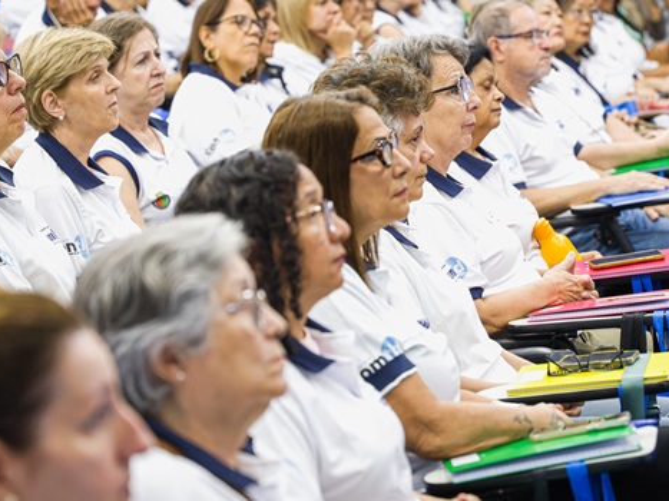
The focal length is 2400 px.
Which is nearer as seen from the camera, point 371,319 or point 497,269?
point 371,319

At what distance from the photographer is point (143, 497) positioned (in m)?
2.90

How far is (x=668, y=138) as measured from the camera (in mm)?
10647

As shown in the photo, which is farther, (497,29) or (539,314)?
(497,29)

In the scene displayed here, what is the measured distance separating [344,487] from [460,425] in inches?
24.3

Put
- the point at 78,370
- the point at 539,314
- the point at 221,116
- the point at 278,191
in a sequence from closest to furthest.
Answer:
1. the point at 78,370
2. the point at 278,191
3. the point at 539,314
4. the point at 221,116

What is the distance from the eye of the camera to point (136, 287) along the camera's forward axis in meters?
3.14

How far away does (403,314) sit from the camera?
17.2ft

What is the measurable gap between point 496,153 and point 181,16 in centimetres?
373

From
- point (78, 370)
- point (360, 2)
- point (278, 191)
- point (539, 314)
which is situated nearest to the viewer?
point (78, 370)

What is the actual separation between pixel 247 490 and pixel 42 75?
3655 mm

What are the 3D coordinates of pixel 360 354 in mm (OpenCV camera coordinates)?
(50, 203, 4699)

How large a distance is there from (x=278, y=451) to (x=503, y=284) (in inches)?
135

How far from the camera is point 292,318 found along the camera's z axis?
4218mm

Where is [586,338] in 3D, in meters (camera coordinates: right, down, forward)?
(0.75, 0.26, 7.14)

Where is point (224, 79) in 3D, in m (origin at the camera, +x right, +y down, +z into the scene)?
(-0.45, -0.71, 9.92)

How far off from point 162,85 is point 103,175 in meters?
1.35

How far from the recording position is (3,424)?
8.07 ft

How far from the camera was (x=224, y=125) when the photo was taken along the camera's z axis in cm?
952

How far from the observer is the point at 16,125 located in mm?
5900

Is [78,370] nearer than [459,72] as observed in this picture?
Yes

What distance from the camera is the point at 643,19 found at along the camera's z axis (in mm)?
18258

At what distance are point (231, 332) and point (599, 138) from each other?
28.3 ft
